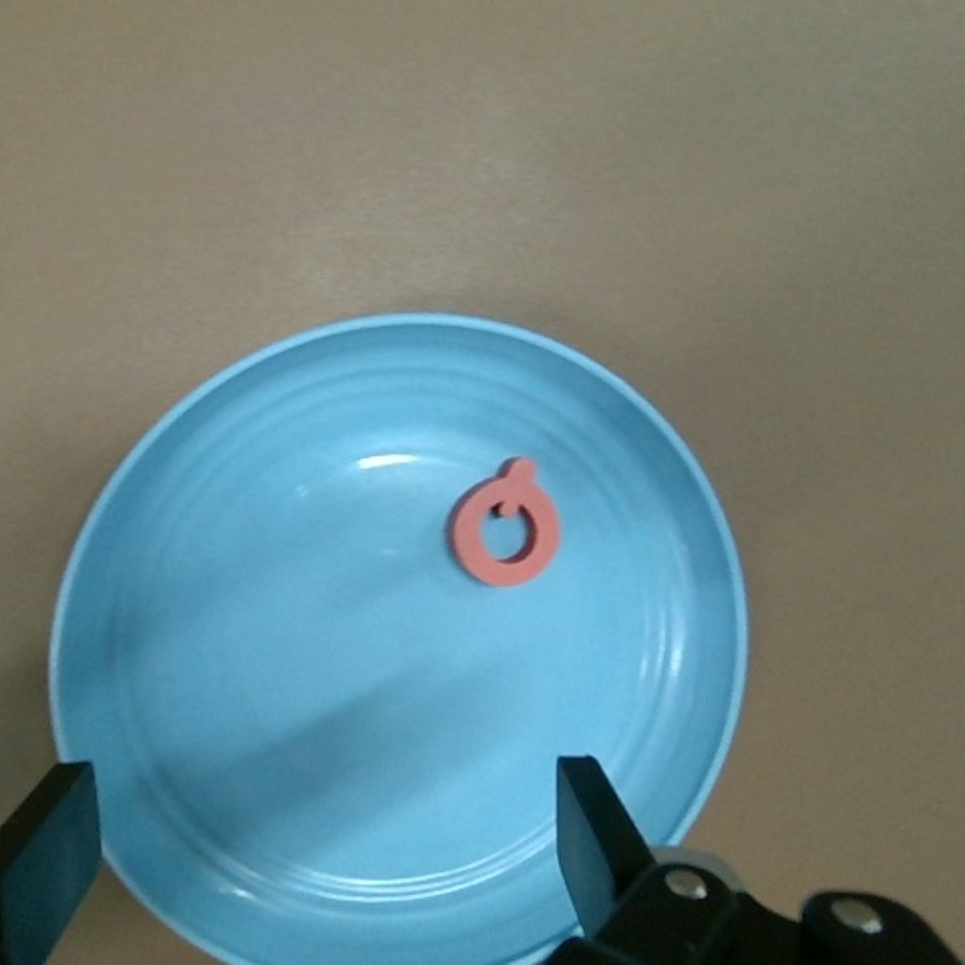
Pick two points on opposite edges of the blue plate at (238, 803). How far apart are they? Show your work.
Real span ≈ 19.5 cm
Edge pixels: (51, 640), (746, 640)
Span in pixels = 746 − 51 = 695 px
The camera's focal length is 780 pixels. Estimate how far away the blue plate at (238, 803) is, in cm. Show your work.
Depth = focal length × real span / span in pixels = 780 × 19.5 / 695 = 21.9 cm
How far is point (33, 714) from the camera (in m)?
0.228
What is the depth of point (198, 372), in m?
0.226
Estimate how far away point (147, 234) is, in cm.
22.0
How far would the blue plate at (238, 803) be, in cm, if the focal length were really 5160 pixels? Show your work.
Depth = focal length × real span / span in pixels = 5160 × 19.5 / 695 = 144.8 cm
